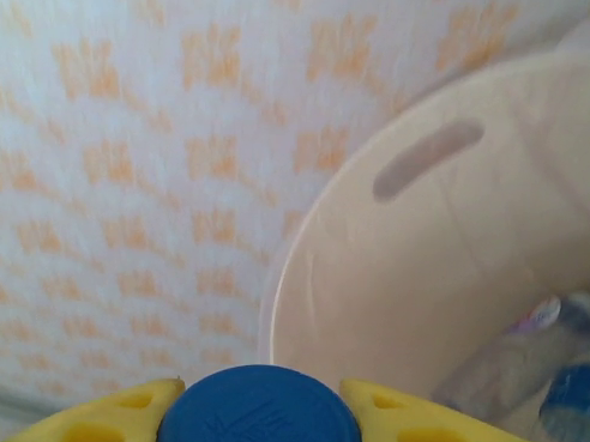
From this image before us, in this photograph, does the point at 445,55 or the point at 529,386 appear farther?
the point at 529,386

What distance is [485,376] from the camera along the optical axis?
1.318 feet

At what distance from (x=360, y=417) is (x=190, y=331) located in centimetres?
58.7

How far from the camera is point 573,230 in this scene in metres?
0.390

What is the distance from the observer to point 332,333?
0.351m

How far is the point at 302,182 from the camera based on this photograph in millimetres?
437

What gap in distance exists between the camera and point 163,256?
0.510 meters

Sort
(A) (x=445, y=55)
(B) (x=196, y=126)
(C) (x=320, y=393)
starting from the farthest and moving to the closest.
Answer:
(B) (x=196, y=126) → (A) (x=445, y=55) → (C) (x=320, y=393)

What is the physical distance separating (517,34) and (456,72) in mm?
46

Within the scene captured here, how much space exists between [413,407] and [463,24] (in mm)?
319

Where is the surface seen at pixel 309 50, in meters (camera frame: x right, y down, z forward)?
(0.010, -0.123, 0.341)

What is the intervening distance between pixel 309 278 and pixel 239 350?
364 millimetres

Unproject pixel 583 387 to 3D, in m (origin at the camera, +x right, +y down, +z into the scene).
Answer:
(0.225, 0.131, 0.377)

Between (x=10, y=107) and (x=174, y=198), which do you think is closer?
(x=10, y=107)

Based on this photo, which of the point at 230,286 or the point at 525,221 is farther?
the point at 230,286

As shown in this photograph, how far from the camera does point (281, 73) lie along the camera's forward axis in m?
0.352

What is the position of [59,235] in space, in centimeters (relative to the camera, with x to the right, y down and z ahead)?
(-24.8, 1.5, 47.6)

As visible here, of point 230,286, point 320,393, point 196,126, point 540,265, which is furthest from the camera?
point 230,286

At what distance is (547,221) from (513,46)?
0.460ft

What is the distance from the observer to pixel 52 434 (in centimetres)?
6.5

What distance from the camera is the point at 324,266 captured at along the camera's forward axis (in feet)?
1.168

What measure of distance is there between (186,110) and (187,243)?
168mm

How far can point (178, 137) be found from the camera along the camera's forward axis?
1.285ft
